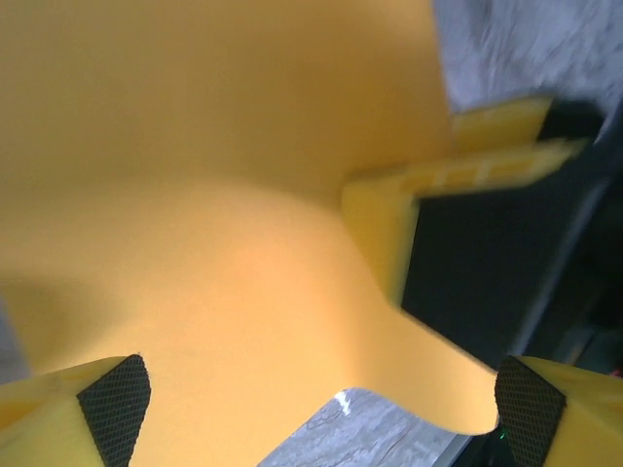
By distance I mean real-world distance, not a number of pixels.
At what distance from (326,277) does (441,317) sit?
0.073 m

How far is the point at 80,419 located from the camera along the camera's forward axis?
69 mm

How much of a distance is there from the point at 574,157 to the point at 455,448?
34.8 centimetres

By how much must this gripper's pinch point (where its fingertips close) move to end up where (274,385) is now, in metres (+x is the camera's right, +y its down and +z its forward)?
(-0.019, 0.028, 0.066)

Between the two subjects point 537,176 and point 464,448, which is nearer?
point 537,176

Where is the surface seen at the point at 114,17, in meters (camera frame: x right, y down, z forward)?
(-0.050, -0.053, 0.093)

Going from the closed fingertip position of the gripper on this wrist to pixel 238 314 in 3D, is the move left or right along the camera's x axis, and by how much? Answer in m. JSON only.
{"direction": "left", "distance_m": 0.029}

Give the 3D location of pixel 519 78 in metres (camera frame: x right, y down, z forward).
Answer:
(0.162, -0.124, 0.301)

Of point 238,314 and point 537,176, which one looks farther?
point 238,314

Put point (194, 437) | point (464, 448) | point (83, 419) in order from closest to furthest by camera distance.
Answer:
1. point (83, 419)
2. point (194, 437)
3. point (464, 448)

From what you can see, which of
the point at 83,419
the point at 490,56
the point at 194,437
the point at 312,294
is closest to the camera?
the point at 83,419

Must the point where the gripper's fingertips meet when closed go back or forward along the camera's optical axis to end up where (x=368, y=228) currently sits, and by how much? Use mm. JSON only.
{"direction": "forward", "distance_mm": 18}

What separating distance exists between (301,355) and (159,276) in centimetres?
7.9

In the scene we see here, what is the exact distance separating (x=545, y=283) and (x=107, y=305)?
0.112 m

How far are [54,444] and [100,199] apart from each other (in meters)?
0.058

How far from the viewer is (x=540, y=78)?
339mm

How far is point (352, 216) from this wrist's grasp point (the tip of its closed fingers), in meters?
0.051

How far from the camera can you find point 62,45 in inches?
3.42

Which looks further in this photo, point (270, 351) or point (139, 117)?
point (270, 351)

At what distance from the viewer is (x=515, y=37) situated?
0.922 feet

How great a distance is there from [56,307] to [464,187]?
0.104 meters

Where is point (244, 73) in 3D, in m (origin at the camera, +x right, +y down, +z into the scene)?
(-0.023, -0.052, 0.122)

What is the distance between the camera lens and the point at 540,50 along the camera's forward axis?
12.83 inches

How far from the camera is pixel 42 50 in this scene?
3.32 inches

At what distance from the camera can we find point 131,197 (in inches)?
4.10

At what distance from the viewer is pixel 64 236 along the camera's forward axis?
3.70 inches

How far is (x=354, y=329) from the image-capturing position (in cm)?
19.1
